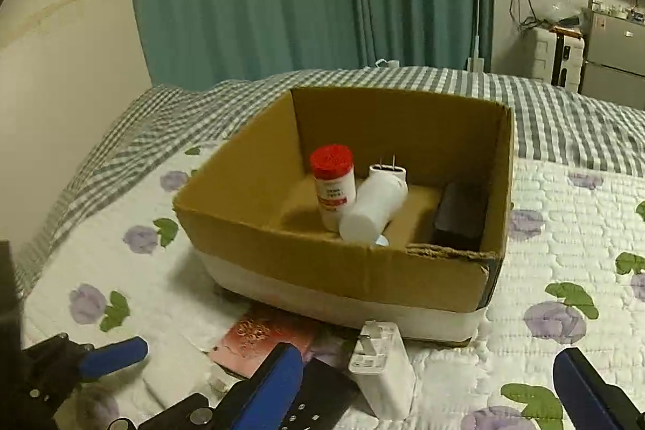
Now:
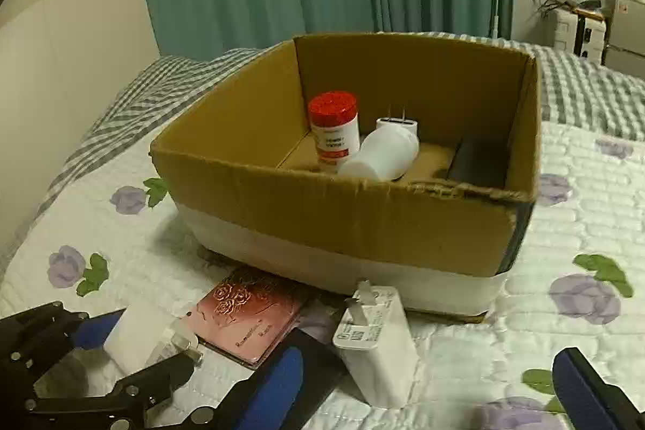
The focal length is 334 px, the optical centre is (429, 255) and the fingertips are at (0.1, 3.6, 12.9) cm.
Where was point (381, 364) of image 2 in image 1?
[387, 385]
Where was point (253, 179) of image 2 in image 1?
[272, 239]
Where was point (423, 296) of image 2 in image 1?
[418, 327]
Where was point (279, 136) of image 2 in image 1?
[281, 180]
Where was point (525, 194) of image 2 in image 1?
[495, 253]
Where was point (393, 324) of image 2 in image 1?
[395, 352]
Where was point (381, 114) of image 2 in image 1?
[373, 161]
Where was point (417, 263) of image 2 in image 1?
[412, 304]
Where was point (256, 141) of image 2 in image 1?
[261, 188]
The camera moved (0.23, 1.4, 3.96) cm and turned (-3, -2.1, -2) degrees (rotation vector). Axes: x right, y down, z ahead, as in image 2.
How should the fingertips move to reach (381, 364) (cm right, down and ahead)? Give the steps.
Match in image 1: (387, 385)
Lens distortion: small
Without the rotation = (387, 385) rotated by (3, 2.1, 2) degrees = (396, 363)
Parallax in x = 396 - 381 = 15 px
Pixels from centre = 396 - 429 = -33 px
Depth = (focal length × move right - pixels from centre × move ahead) / parallax = (334 × 0.23 - (-33) × 3.96) / 15 = (76.82 - (-130.68)) / 15 = 207.5 / 15 = 13.8 cm
Right of the camera ≈ -2.1 cm
Down from the camera ≈ 4.8 cm
Offset = (right, down, depth) - fingertips = (-2.1, 4.8, 13.8) - (0.1, 3.6, 12.9) = (-2.2, 1.2, 0.9) cm
Between the fingers? maybe
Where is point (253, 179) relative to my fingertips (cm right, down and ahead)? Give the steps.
Match in image 1: (272, 239)
Lens distortion: too large to triangulate
Estimated depth ≈ 12.9 cm
Right of the camera ≈ -7.7 cm
Down from the camera ≈ -3.3 cm
Offset = (right, down, depth) - fingertips = (-7.7, -3.3, 12.9) - (0.1, 3.6, 12.9) = (-7.8, -6.9, 0.0) cm
Between the fingers? no
